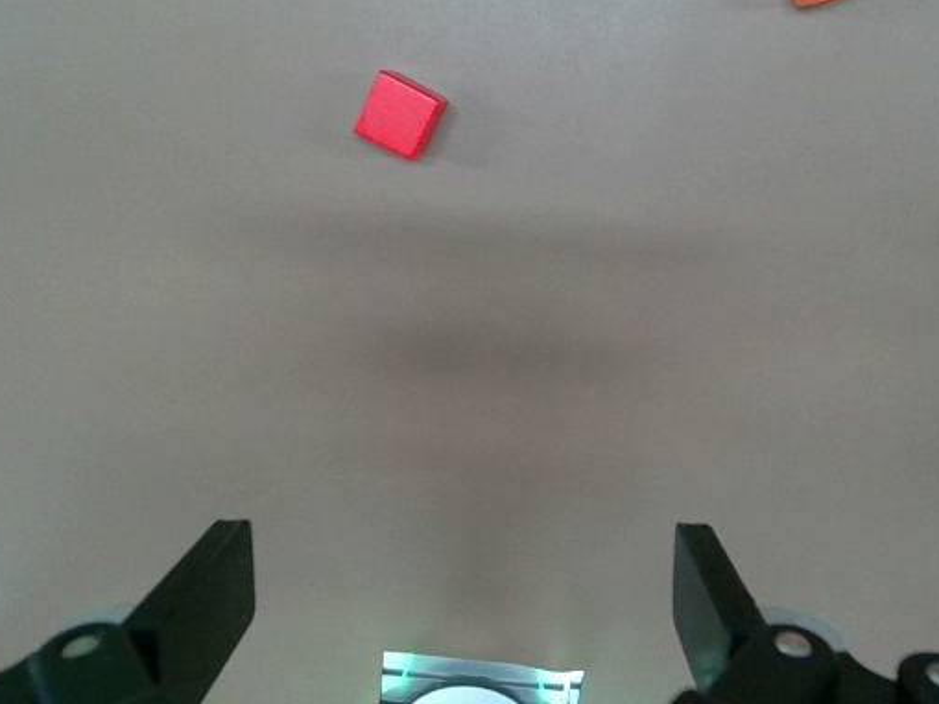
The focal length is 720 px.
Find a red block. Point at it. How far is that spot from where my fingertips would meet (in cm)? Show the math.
Where the fingertips would meet: at (466, 539), depth ≈ 16.4 cm
Red block: at (401, 113), depth ≈ 51.1 cm
Forward = object depth − fingertip depth = 51.1 − 16.4 = 34.7 cm
Right of the fingertips ≈ -6.8 cm
Down from the fingertips ≈ -17.4 cm
Distance = √(forward² + right² + down²) = √(34.7² + (-6.8)² + (-17.4)²) = 39.4 cm
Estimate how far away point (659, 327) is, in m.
0.596
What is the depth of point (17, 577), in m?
0.674
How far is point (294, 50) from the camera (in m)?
0.545
